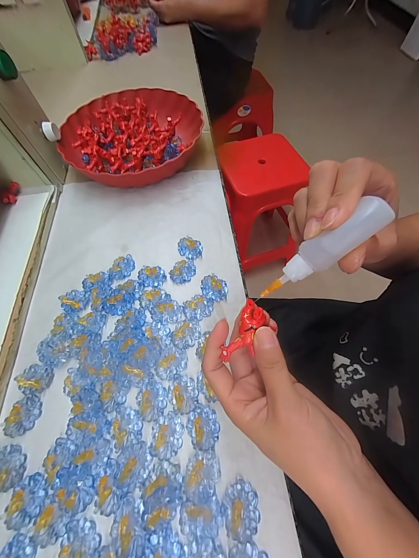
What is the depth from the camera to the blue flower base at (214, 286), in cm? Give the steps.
Edge pixels: (213, 274), (213, 301)
Real span across the view ≈ 3.5 cm
Span in the image = 301 - 274 = 27 px
Focal length ≈ 220 px
Distance from the camera = focal length · real span / span in the image = 220 · 3.5 / 27 = 28.5 cm
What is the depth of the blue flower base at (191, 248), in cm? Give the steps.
Edge pixels: (177, 249), (203, 249)
Real span across the view ≈ 3.6 cm
Span in the image = 203 - 177 = 26 px
Distance from the camera = focal length · real span / span in the image = 220 · 3.6 / 26 = 30.5 cm
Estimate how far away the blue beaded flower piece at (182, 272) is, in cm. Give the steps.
Edge pixels: (169, 272), (196, 272)
Real span across the view ≈ 3.6 cm
Span in the image = 196 - 169 = 27 px
Distance from the camera = focal length · real span / span in the image = 220 · 3.6 / 27 = 29.3 cm
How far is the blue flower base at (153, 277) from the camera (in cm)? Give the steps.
Edge pixels: (137, 277), (166, 277)
Real span across the view ≈ 3.8 cm
Span in the image = 166 - 137 = 29 px
Distance from the camera = focal length · real span / span in the image = 220 · 3.8 / 29 = 28.8 cm
